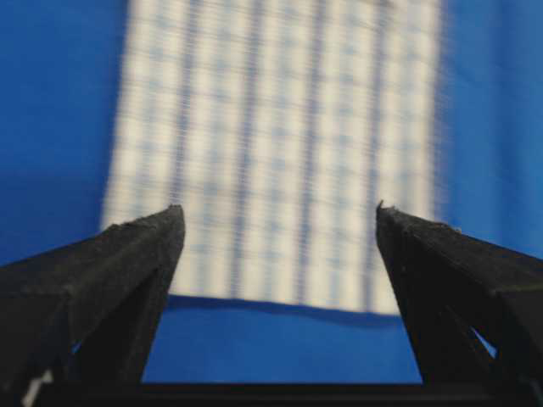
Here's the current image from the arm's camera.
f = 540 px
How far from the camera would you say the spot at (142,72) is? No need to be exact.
Its depth is about 24 cm.
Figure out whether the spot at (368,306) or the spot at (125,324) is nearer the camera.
Closer: the spot at (125,324)
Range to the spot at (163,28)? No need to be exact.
24 cm or so.
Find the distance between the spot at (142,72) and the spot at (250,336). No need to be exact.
Roughly 12 cm in a straight line.
